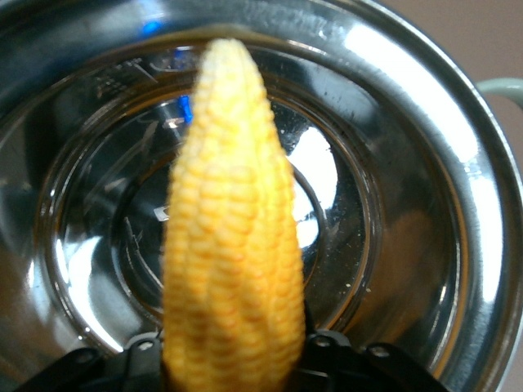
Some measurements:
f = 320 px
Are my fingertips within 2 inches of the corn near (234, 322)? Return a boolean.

false

